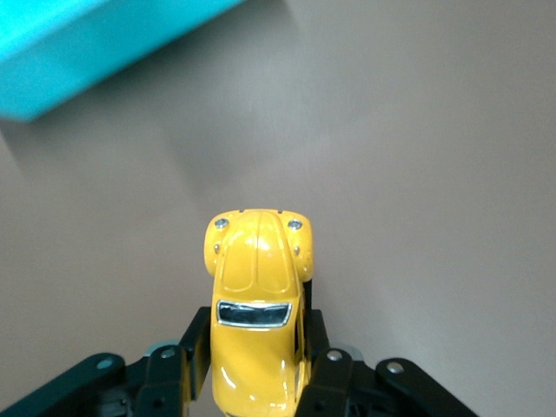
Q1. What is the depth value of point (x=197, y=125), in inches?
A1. Close to 13.6 in.

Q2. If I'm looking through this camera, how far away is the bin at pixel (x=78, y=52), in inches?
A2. Roughly 11.1 in from the viewpoint.

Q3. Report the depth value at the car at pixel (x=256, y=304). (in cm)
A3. Looks like 13.5 cm.

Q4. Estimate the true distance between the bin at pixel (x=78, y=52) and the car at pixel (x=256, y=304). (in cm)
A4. About 27.9 cm.

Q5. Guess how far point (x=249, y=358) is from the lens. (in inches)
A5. Point (x=249, y=358) sits about 5.2 in away.

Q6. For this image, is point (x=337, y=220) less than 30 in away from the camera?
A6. Yes

